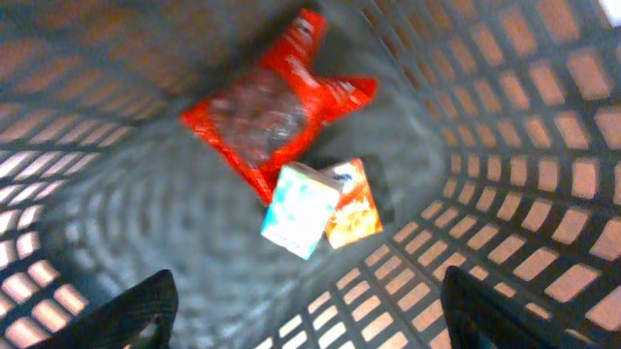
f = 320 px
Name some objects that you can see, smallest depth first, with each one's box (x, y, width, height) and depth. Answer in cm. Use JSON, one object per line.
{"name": "red plastic wrapper", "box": [181, 10, 196, 195], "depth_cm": 25.1}
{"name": "plastic basket", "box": [0, 0, 621, 349], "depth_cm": 25.2}
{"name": "white small box", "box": [262, 163, 79, 97], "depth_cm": 26.4}
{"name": "orange small packet", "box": [323, 158, 60, 91], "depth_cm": 28.9}

